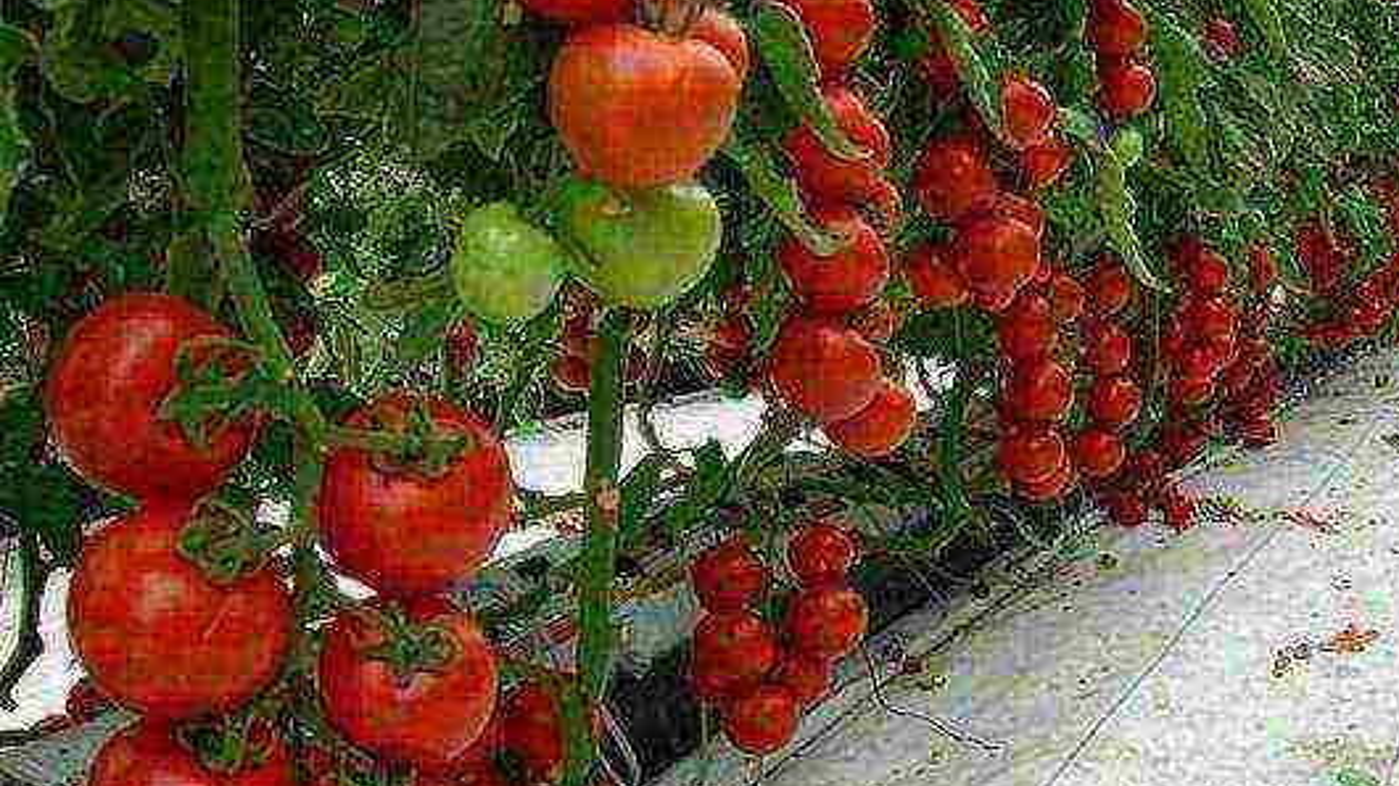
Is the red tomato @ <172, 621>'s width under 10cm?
Yep.
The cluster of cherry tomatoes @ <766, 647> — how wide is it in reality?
11cm.
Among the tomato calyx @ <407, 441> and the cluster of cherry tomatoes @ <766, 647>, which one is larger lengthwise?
The cluster of cherry tomatoes.
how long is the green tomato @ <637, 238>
6cm.
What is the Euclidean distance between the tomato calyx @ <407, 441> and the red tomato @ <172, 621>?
11cm.
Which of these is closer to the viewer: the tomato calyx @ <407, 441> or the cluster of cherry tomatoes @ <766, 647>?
The tomato calyx.
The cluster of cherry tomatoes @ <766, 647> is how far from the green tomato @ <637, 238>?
90cm.
